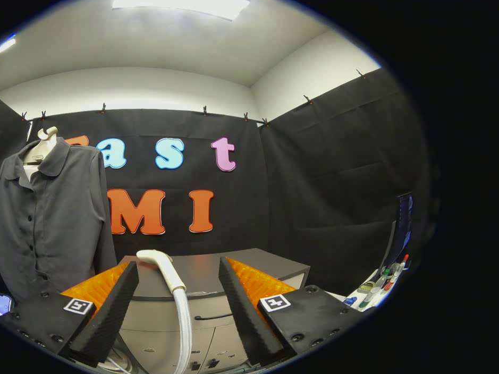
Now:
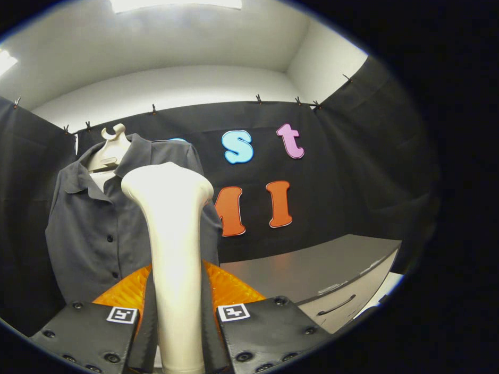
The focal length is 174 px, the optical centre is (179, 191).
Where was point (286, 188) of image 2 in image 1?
[209, 198]
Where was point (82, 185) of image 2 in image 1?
[16, 174]
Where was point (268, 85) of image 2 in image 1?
[227, 98]
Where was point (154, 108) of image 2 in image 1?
[104, 107]
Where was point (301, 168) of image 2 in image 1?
[229, 180]
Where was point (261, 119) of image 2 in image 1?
[200, 130]
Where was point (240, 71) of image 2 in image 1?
[204, 82]
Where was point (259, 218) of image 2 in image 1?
[179, 221]
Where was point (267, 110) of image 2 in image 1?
[208, 122]
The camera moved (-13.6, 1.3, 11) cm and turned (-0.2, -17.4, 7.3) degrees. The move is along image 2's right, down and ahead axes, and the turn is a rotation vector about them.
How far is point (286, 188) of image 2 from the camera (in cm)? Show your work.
Same point in image 1: (209, 198)
Lens distortion: too large to triangulate
Depth by eye ≈ 100.8 cm
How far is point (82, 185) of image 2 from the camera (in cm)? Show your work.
Same point in image 1: (16, 174)
Lens distortion: too large to triangulate
Depth by eye ≈ 39.1 cm
